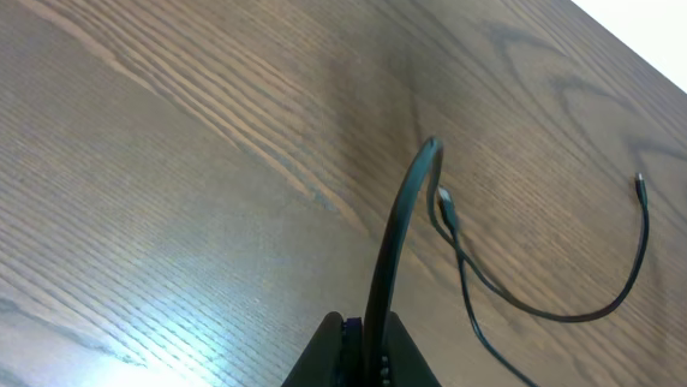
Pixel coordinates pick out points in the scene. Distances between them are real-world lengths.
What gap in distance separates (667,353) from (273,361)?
1.328 ft

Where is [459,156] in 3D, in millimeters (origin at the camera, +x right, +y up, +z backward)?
(113, 36, -377)

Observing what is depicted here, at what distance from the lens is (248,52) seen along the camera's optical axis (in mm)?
354

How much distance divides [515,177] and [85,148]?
1.267ft

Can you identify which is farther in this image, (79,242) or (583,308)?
(583,308)

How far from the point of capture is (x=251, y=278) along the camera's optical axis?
0.33 m

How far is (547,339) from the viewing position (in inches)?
14.49

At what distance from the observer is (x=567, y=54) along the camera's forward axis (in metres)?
0.41

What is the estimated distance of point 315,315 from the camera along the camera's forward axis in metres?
0.34

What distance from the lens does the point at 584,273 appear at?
38.4 centimetres

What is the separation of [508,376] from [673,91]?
1.248 ft

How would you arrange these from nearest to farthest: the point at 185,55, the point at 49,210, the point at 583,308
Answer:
the point at 49,210 < the point at 185,55 < the point at 583,308

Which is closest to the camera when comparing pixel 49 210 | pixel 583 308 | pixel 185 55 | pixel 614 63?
pixel 49 210

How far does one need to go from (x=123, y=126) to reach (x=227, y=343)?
197 millimetres

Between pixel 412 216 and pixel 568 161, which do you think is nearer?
pixel 412 216

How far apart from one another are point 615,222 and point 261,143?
373 mm

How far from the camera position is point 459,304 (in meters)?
0.36

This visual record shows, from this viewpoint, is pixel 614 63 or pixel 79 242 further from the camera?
pixel 614 63

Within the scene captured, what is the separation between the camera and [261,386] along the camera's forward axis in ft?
1.05

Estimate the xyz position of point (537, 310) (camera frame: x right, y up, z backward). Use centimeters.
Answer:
(19.0, -11.4, -37.0)

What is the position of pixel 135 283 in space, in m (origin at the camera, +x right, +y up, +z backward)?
(-0.165, -0.071, -0.314)

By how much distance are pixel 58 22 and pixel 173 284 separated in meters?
0.23

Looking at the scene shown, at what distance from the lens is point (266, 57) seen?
0.36 meters
